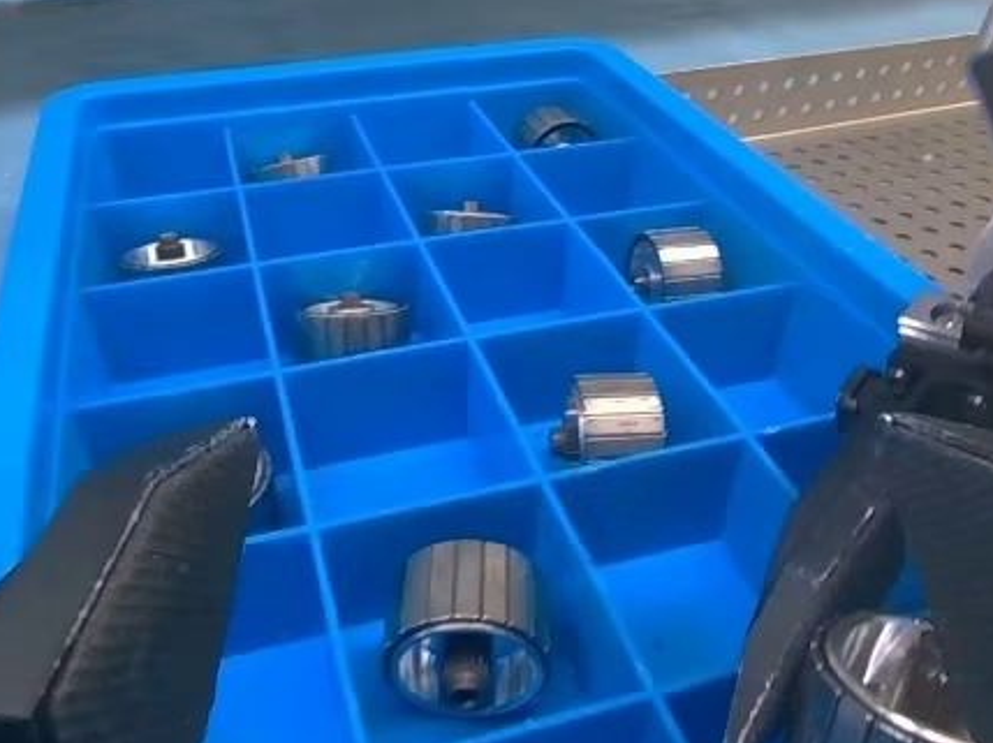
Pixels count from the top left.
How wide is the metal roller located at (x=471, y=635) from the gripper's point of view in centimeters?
About 3.1 cm
